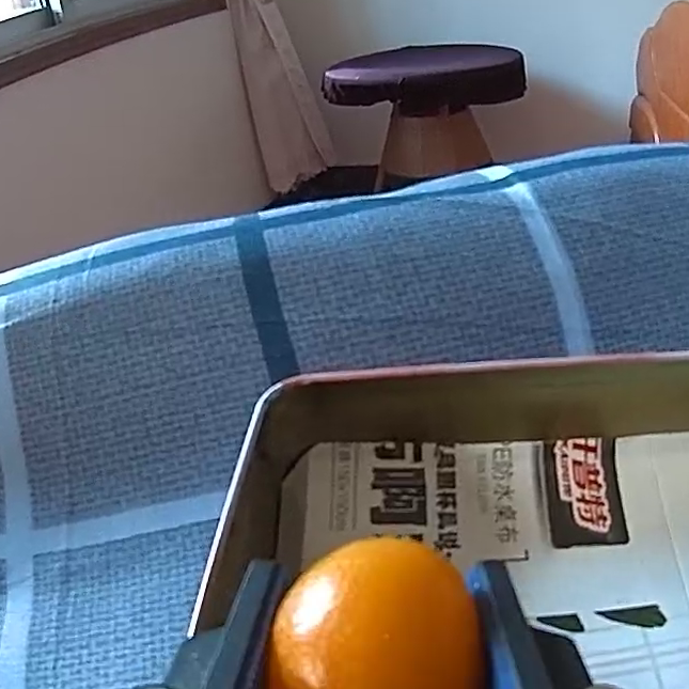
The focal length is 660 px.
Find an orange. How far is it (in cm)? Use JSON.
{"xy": [374, 675], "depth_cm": 8.7}
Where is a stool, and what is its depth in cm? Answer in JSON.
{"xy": [434, 87], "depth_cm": 162.6}
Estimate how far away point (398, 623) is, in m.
0.09
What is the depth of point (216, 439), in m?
0.21
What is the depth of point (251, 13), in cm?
183.3
